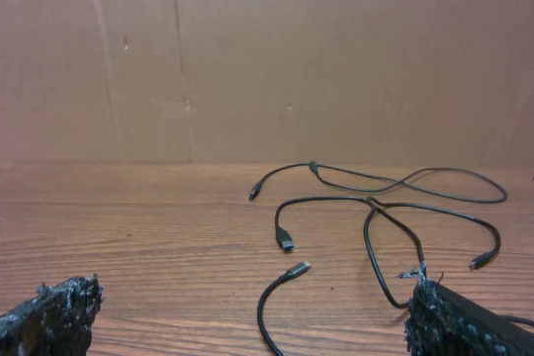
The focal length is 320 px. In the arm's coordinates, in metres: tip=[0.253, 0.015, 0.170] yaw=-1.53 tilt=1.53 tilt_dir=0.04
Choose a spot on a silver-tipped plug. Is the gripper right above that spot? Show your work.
Silver-tipped plug: pixel (297, 269)
Where the gripper would land: below the picture
Error right in the picture ~ 0.040 m
Error up in the picture ~ 0.204 m
Picture right, in the arm's axes = (cos(yaw), sin(yaw)) = (cos(-1.53), sin(-1.53)) = (0.041, -0.999)
Picture up, in the arm's axes = (-sin(yaw), cos(yaw)) = (0.999, 0.041)
Move = error right * picture right + error up * picture up = 0.040 * (0.041, -0.999) + 0.204 * (0.999, 0.041) = (0.205, -0.032) m
Goal = tip + move = (0.253, 0.015) + (0.205, -0.032) = (0.458, -0.017) m
Length of the move = sqrt(0.205**2 + (-0.032)**2) = 0.207 m
Lined up (within 0.02 m)? 0.207 >= 0.02, so no
